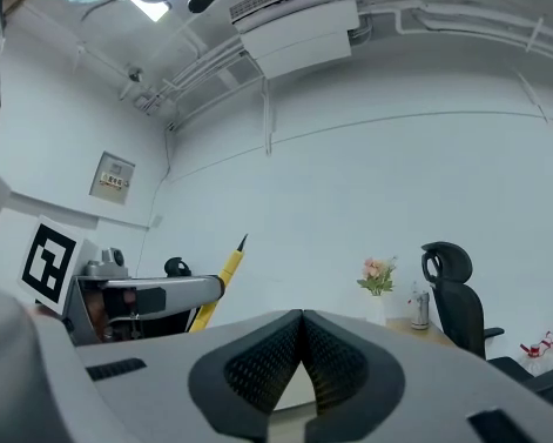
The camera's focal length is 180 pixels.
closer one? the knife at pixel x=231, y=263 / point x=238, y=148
The closer one is the knife at pixel x=231, y=263.
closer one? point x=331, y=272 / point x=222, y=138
The closer one is point x=331, y=272.
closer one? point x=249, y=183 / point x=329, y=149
The closer one is point x=329, y=149.
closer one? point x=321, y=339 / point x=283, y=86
The closer one is point x=321, y=339.
